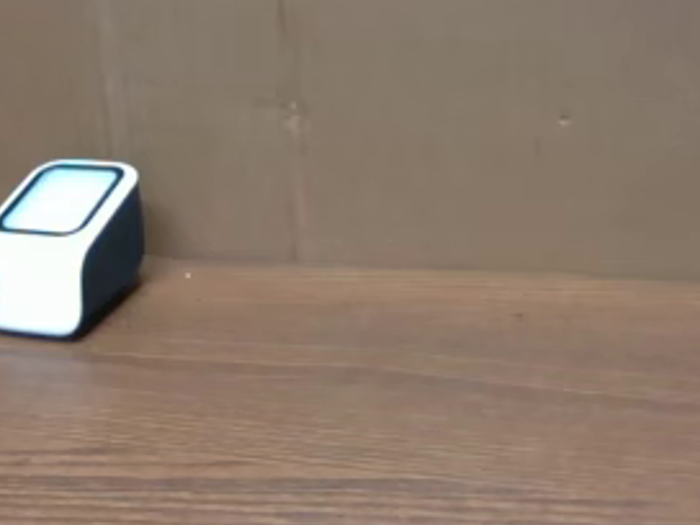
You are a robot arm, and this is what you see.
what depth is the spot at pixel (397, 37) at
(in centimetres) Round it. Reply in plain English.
The camera sees the spot at pixel (397, 37) at a depth of 58 centimetres.

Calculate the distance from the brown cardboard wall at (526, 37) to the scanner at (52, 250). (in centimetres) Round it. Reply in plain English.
The segment joining the brown cardboard wall at (526, 37) and the scanner at (52, 250) has a length of 34 centimetres.

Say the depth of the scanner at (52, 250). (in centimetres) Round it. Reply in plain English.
In this image, the depth of the scanner at (52, 250) is roughly 53 centimetres.

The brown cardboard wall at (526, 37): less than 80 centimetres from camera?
yes

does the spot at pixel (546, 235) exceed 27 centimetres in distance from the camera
yes

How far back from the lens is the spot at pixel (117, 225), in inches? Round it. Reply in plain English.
The spot at pixel (117, 225) has a depth from the camera of 22 inches.

